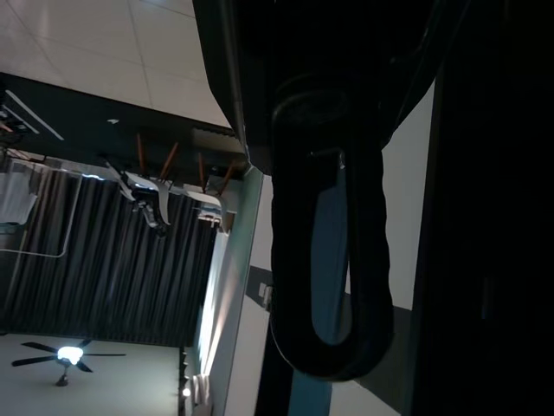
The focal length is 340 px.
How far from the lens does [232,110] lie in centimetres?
7.3

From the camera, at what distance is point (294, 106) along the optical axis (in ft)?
0.22

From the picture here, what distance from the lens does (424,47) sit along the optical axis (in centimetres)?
6.3

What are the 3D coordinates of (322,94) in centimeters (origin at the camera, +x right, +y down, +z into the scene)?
(0.7, -2.1, 6.1)

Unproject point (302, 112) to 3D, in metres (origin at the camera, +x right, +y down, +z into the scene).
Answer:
(0.004, -0.019, 0.066)

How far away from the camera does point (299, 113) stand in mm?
66

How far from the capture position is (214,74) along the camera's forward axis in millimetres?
70

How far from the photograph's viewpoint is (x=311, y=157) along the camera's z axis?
68 millimetres

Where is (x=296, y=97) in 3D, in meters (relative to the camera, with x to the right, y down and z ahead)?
(0.003, -0.021, 0.064)

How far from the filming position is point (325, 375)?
0.233 ft

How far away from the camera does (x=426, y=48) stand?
0.06 m

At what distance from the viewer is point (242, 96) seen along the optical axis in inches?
2.74
